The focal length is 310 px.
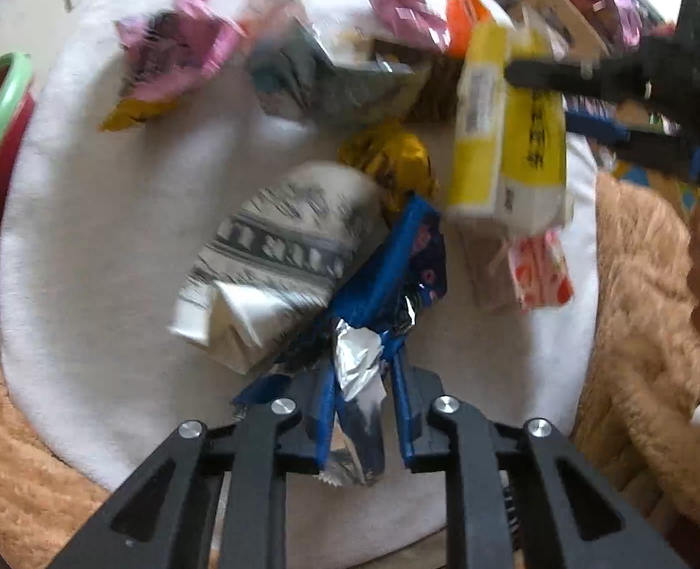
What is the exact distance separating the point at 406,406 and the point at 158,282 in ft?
0.377

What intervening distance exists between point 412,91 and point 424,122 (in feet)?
0.138

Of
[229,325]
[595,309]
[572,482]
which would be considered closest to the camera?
[572,482]

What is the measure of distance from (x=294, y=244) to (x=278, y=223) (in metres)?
0.010

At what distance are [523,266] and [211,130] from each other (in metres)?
0.189

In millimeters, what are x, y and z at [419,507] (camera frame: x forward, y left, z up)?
(137, -37, -126)

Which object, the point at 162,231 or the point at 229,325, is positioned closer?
the point at 229,325

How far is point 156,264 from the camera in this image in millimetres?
121

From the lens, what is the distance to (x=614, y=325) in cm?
16.4

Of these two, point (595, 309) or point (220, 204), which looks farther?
point (595, 309)

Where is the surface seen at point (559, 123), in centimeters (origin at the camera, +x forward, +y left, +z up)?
(9.2, -8.6, 6.5)

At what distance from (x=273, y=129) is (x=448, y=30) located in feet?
0.463

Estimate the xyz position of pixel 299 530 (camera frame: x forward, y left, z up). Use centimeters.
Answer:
(11.7, 2.7, -12.4)

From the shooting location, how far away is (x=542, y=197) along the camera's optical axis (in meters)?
0.097

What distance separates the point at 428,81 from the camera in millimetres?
147

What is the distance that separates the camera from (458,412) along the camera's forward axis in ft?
0.239

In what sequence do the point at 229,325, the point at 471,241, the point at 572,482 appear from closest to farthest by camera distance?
the point at 572,482, the point at 229,325, the point at 471,241

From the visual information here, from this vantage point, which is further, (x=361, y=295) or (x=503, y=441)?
(x=361, y=295)

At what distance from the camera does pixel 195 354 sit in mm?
121

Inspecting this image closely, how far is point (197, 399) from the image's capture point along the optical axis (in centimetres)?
11.7

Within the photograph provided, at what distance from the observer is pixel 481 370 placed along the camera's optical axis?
16.1cm

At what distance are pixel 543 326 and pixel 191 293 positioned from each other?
0.208 meters

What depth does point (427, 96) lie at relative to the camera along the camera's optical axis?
15.5cm
